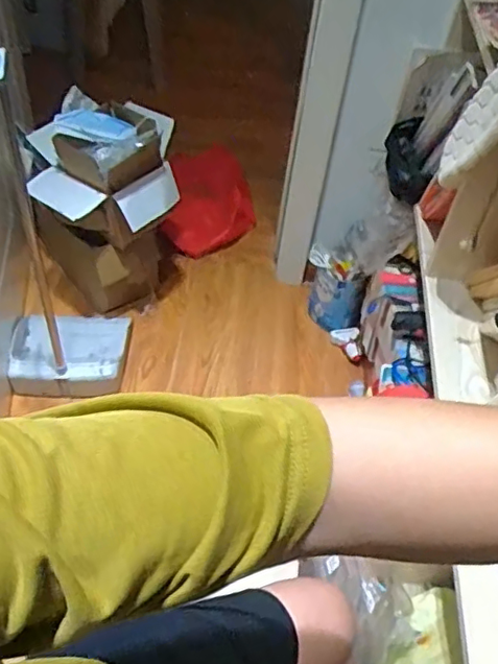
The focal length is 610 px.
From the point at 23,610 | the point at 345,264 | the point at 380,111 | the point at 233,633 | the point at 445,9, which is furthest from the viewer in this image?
the point at 345,264

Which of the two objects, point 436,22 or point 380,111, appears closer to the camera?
point 436,22

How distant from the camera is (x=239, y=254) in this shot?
1.854 m

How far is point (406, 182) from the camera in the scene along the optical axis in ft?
4.178

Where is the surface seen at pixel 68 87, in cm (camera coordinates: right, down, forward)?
(-37.1, -50.3, 124.5)

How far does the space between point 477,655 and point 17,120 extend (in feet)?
4.243

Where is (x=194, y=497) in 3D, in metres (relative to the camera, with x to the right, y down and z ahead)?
(-0.021, 0.063, 0.235)

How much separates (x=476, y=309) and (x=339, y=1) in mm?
607

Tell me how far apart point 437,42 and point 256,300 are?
0.791 m

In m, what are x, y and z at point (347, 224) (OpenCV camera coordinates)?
(0.239, -0.261, 1.499)

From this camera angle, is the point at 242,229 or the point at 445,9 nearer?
the point at 445,9

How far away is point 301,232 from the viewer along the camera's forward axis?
5.128ft

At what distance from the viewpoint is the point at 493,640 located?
2.353 feet

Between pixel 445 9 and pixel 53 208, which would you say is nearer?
pixel 445 9

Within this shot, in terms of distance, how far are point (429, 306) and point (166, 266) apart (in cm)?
82.1

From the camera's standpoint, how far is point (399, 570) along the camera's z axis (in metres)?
1.107

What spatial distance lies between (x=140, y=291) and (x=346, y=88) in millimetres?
706

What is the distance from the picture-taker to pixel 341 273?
1461 mm

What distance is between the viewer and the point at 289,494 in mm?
259

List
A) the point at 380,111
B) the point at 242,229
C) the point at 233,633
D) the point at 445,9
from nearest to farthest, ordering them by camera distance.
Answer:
the point at 233,633 < the point at 445,9 < the point at 380,111 < the point at 242,229

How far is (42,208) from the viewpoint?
1337 millimetres

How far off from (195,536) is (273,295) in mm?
1490

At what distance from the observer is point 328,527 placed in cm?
27.4
